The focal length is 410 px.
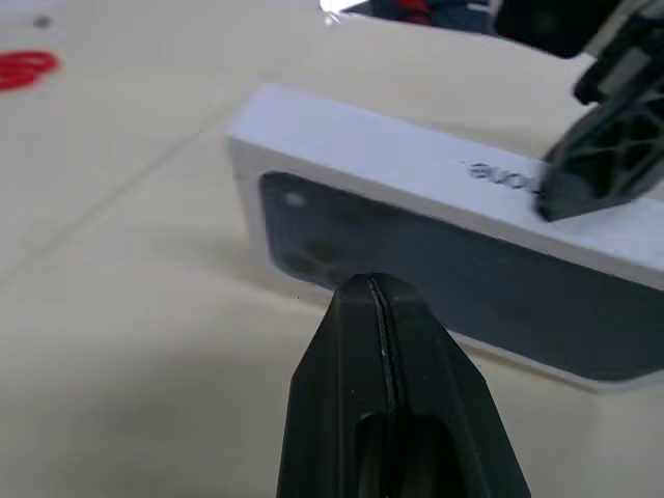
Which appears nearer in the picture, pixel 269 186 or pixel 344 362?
pixel 344 362

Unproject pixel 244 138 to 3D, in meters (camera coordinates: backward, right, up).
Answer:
(-0.130, -0.028, 0.036)

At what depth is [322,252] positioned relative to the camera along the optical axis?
157 mm

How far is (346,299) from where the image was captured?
0.254ft

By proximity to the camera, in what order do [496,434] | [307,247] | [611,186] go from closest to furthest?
[496,434] → [611,186] → [307,247]

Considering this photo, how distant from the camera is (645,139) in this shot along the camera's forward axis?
0.108 metres

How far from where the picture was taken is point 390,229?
0.443ft

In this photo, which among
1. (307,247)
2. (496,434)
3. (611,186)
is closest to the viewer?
(496,434)

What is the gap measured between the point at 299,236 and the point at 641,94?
4.42 inches

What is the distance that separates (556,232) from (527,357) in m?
0.077

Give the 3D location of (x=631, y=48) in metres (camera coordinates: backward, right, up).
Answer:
(-0.139, 0.103, 0.070)

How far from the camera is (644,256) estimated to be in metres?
0.117

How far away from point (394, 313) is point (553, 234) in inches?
2.97

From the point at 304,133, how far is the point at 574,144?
3.06 inches

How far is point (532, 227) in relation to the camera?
0.399ft

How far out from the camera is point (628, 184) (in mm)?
112

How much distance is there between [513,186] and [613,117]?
3.0 cm

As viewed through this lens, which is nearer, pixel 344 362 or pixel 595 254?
pixel 344 362

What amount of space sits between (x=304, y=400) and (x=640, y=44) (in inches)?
6.29

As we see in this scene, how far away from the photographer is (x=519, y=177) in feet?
0.398

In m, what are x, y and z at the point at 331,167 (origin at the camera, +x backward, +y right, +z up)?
(-0.124, 0.000, 0.025)

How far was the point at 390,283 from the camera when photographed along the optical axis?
8.3 cm

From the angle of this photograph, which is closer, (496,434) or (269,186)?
(496,434)
